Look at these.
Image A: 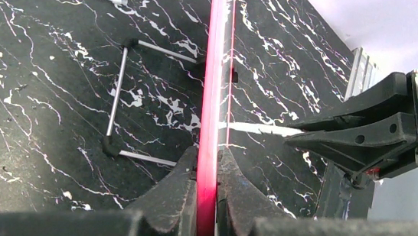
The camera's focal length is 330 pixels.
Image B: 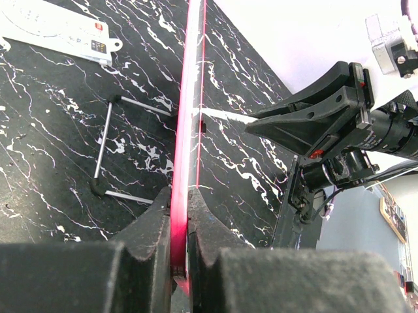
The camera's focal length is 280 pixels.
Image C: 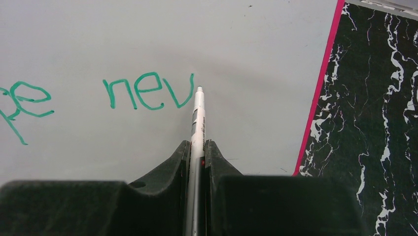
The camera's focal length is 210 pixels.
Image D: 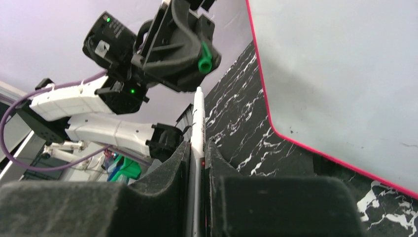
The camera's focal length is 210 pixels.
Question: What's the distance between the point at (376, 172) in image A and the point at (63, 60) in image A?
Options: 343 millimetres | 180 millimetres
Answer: 343 millimetres

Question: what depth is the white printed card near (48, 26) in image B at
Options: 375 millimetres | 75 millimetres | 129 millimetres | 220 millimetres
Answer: 375 millimetres

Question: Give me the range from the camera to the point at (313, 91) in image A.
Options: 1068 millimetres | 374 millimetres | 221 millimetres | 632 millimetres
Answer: 632 millimetres

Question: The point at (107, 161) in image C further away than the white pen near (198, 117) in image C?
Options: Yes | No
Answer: Yes

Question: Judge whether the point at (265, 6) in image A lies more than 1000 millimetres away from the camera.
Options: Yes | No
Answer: No

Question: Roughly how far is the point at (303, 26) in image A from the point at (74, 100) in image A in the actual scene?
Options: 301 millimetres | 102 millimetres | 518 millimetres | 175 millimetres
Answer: 518 millimetres

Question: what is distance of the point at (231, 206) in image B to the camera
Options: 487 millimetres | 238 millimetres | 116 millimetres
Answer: 487 millimetres

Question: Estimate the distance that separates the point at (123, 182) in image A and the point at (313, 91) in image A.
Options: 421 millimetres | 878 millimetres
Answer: 421 millimetres

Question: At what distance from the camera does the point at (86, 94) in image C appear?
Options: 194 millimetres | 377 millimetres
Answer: 194 millimetres

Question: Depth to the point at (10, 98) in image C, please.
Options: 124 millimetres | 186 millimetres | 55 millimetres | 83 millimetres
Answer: 186 millimetres

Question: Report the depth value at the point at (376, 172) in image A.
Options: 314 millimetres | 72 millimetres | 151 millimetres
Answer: 314 millimetres

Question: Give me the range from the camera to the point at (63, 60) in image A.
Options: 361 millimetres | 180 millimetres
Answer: 361 millimetres

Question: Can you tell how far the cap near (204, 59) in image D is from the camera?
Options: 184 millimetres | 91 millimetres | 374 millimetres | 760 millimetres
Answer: 184 millimetres

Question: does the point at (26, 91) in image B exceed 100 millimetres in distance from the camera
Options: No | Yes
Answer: Yes

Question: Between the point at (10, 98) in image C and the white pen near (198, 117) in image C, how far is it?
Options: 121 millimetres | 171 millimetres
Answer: 171 millimetres

